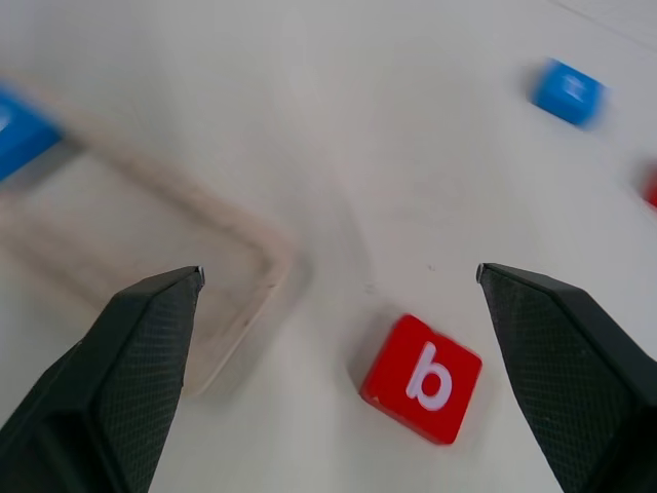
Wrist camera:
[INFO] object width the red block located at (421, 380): 3.2 cm
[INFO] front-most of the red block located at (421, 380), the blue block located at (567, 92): the red block
